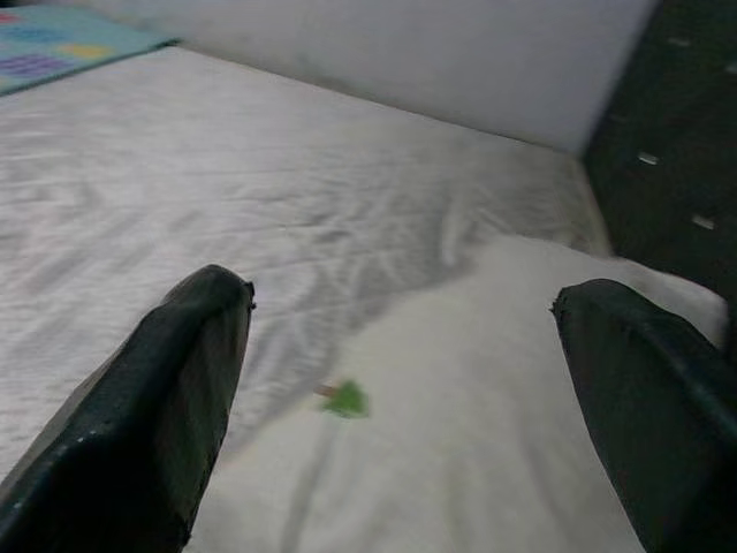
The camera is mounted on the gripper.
measured depth of the spot at column 303, row 336 ... 576 mm
distance the spot at column 303, row 336 to the spot at column 361, row 150 ... 582 mm
closer to viewer the spot at column 571, row 510 vs the spot at column 361, row 150 ... The spot at column 571, row 510
the spot at column 378, row 158 to the spot at column 524, row 375 dist ... 743 mm
depth at the spot at column 154, row 101 ... 1039 mm
